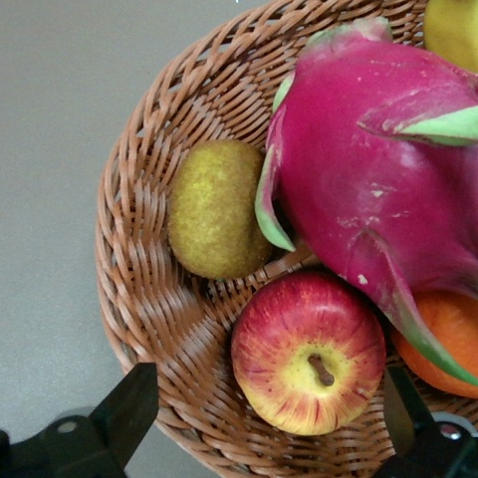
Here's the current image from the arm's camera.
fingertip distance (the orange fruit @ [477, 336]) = 9.0 cm
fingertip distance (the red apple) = 2.5 cm
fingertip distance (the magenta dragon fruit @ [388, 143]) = 11.0 cm
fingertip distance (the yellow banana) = 19.0 cm
